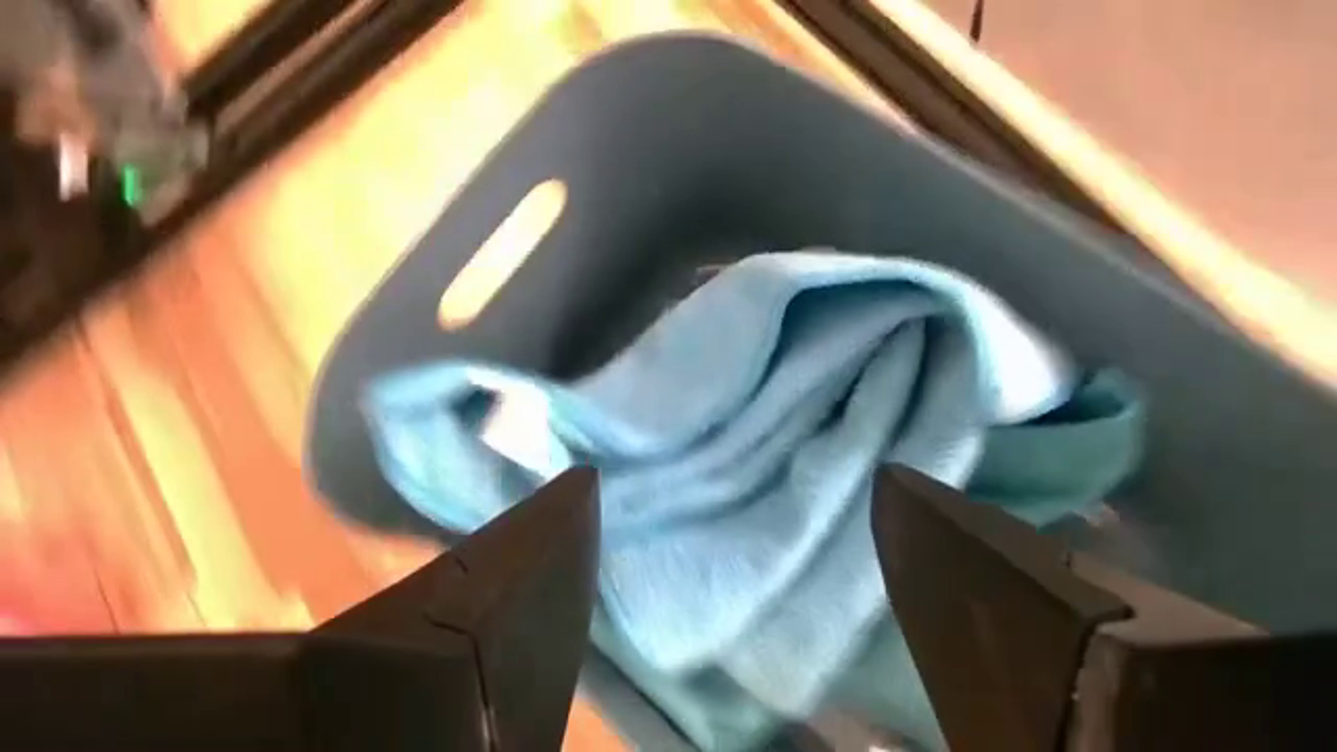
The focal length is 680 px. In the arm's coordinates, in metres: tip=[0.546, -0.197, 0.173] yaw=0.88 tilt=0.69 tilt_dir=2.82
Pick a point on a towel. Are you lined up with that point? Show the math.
Towel: at (773, 460)
Spot straight below the gripper: (803, 523)
Offset right in the picture ~ -0.007 m
Offset up in the picture ~ 0.018 m
Picture right, in the arm's axes = (cos(yaw), sin(yaw)) = (cos(0.88), sin(0.88)) = (0.637, 0.771)
Picture up, in the arm's axes = (-sin(yaw), cos(yaw)) = (-0.771, 0.637)
Move = offset right * picture right + offset up * picture up = -0.007 * (0.637, 0.771) + 0.018 * (-0.771, 0.637) = (-0.018, 0.006) m
Goal = tip + move = (0.546, -0.197) + (-0.018, 0.006) = (0.528, -0.191) m
Distance to move = sqrt((-0.018)**2 + 0.006**2) = 0.019 m
Lined up (within 0.02 m)? 0.019 < 0.02, so yes
